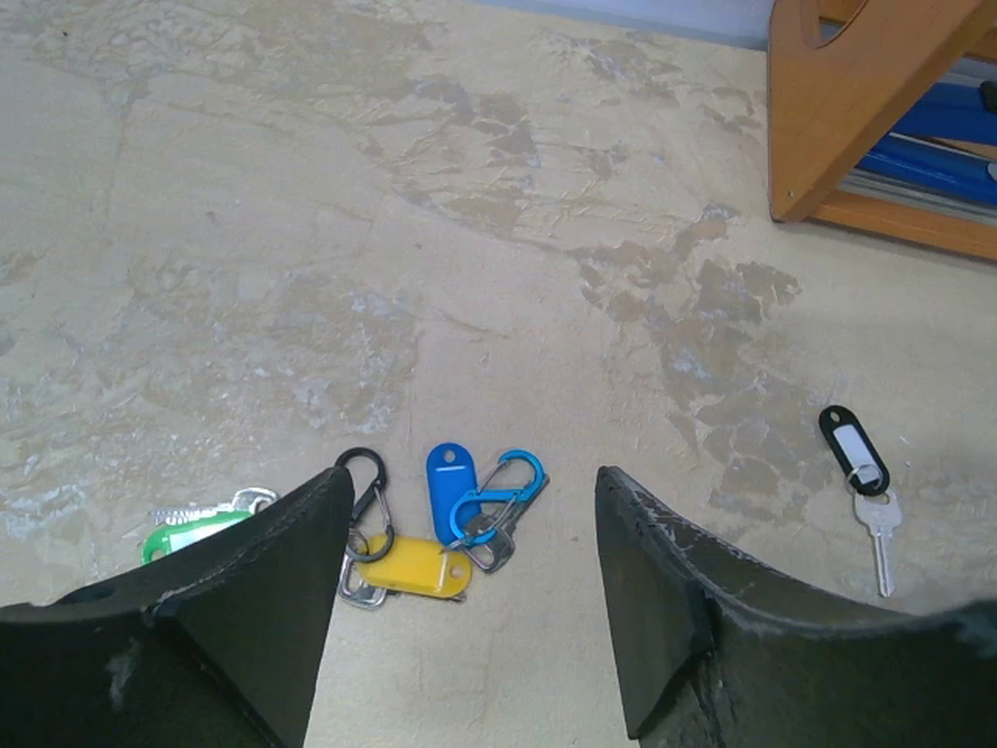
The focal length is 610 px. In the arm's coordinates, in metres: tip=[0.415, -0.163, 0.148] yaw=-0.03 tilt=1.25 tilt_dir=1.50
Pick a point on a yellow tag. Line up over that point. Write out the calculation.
Yellow tag: at (413, 568)
Going straight down, the gripper lands at: (449, 552)
Offset right in the picture ≈ -0.016 m
Offset up in the picture ≈ -0.006 m
Picture right, in the arm's axes = (cos(yaw), sin(yaw)) = (cos(-0.03), sin(-0.03)) = (1.000, -0.030)
Picture up, in the arm's axes = (-sin(yaw), cos(yaw)) = (0.030, 1.000)
Move = offset right * picture right + offset up * picture up = -0.016 * (1.000, -0.030) + (-0.006) * (0.030, 1.000) = (-0.016, -0.006) m
Target = tip + move = (0.415, -0.163) + (-0.016, -0.006) = (0.399, -0.169) m
Length of the move = sqrt((-0.016)^2 + (-0.006)^2) = 0.017 m
Already lined up (within 0.02 m)? 0.017 < 0.02, so yes
